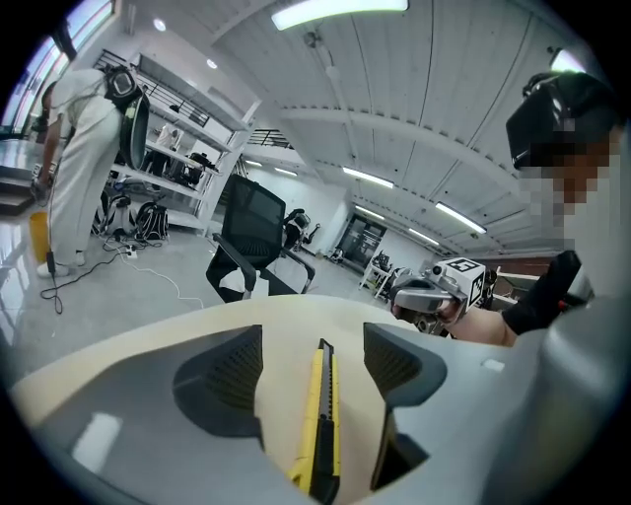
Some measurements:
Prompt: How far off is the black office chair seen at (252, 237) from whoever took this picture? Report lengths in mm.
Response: ~884 mm

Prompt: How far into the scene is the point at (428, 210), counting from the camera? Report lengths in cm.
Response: ~298 cm

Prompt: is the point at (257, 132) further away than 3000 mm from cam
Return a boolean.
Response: True

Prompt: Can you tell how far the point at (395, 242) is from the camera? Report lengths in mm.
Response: ~4226 mm

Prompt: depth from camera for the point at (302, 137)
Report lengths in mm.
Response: ~3062 mm

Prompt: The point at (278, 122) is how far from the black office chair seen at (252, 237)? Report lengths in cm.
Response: ~313 cm

